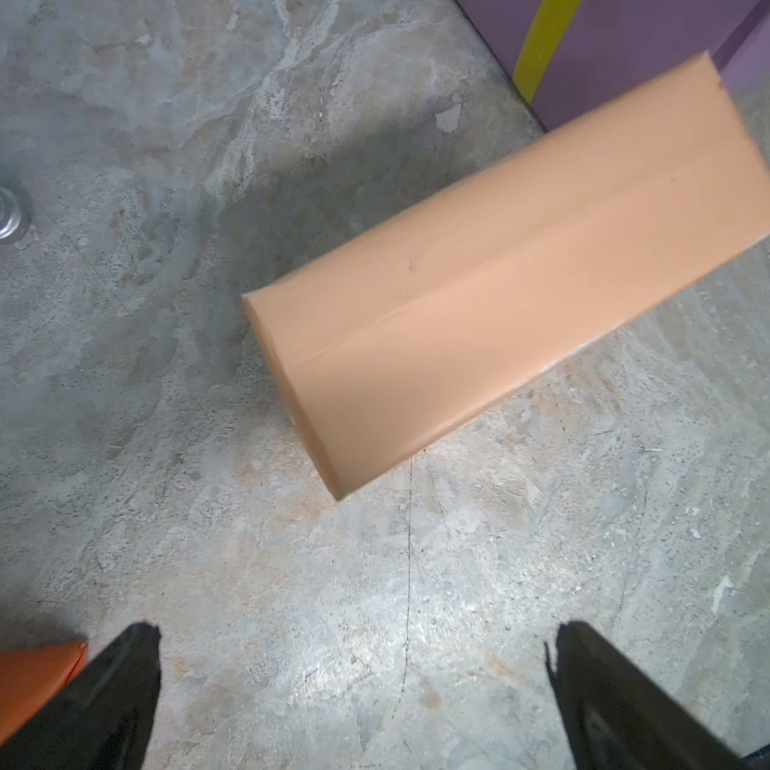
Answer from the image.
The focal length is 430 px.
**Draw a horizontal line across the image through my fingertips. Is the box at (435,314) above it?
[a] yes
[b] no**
[a] yes

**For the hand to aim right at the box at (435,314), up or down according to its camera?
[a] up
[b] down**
[a] up

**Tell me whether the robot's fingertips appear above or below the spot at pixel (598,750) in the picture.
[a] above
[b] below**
[a] above

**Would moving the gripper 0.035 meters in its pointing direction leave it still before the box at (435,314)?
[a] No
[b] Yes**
[b] Yes

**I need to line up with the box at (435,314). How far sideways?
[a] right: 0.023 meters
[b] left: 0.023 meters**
[a] right: 0.023 meters

